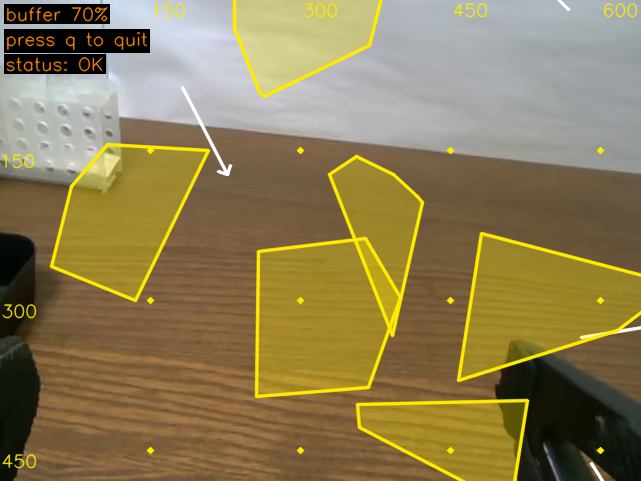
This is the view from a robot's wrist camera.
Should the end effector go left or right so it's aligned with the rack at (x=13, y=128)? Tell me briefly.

Confirmed: left.

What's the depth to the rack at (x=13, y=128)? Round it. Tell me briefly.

Roughly 0.45m.

